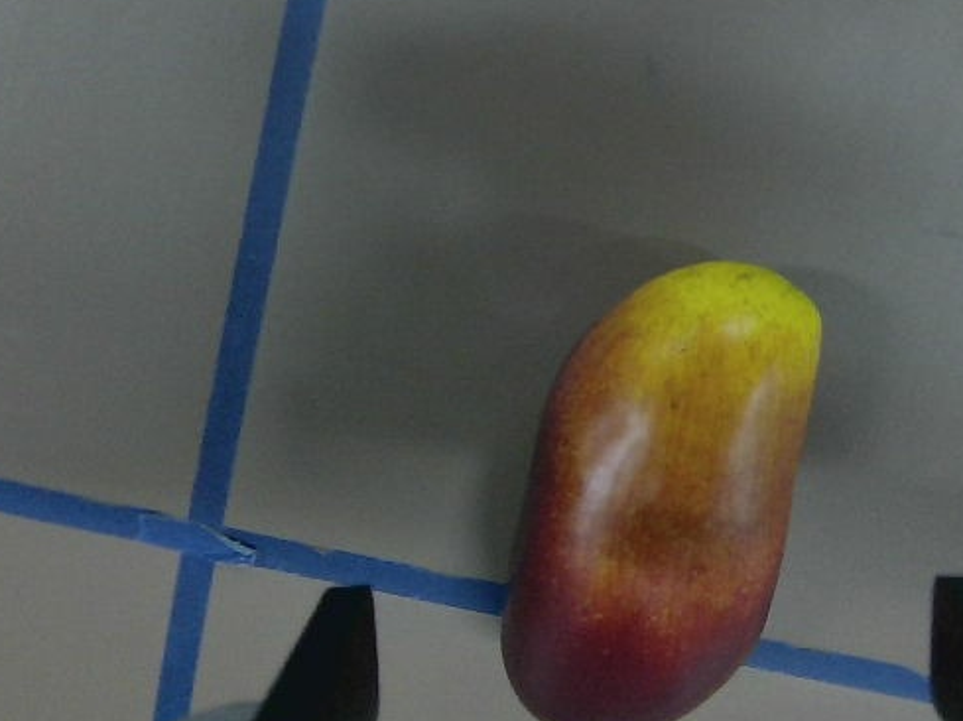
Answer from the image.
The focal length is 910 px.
TCP correction for the mango ... Right 0.7 cm and up 2.4 cm.
gripper advance to level with the mango ... 2.4 cm.
